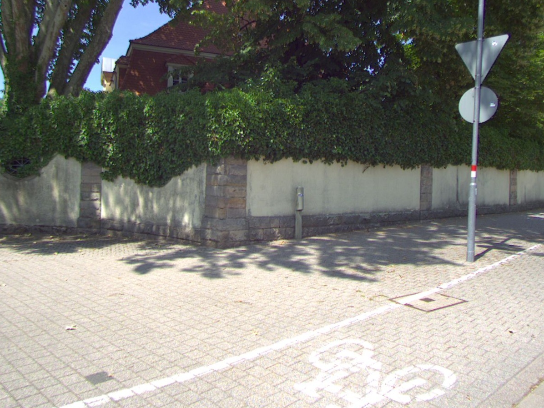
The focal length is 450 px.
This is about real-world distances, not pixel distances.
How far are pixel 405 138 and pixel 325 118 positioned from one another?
281 cm

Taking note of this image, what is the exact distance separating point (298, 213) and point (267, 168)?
1185mm

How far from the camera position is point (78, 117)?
10.7m

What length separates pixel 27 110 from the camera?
10882mm

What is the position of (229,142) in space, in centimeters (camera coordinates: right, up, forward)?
(-84, 115, 865)

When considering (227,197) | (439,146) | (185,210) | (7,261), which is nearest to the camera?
(7,261)

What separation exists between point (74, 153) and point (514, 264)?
31.1 ft

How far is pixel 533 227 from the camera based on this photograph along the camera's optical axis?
1191cm

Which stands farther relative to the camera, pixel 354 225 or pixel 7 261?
pixel 354 225

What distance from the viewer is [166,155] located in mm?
9748

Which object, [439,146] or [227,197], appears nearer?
[227,197]

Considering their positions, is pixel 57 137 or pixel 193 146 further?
pixel 57 137

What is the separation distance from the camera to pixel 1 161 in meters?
10.9

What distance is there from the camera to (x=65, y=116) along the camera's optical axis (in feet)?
35.4

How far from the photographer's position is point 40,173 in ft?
36.2

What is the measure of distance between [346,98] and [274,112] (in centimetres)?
199

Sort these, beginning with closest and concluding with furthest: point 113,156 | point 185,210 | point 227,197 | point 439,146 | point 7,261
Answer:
1. point 7,261
2. point 227,197
3. point 185,210
4. point 113,156
5. point 439,146

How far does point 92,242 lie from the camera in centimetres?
948

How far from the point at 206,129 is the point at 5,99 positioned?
8433 millimetres

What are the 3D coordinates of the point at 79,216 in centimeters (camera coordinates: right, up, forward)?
(-479, -31, 1096)

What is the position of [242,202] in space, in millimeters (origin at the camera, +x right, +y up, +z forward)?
(-598, 42, 9051)

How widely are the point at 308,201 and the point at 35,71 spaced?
9.30 m

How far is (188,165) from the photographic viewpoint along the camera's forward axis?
9.56 meters
